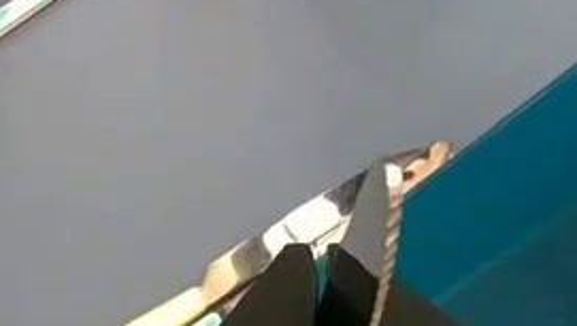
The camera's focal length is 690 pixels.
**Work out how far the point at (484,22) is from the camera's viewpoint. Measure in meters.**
about 0.270 metres

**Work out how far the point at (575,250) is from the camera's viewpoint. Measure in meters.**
about 0.225 metres

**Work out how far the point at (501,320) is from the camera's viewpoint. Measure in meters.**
about 0.230 metres

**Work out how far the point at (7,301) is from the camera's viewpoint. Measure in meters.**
about 0.343 metres

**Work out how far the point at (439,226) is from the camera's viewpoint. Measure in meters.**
about 0.206 metres

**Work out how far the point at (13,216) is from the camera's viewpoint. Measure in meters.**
about 0.361 metres

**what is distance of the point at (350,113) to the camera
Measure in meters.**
about 0.285 metres

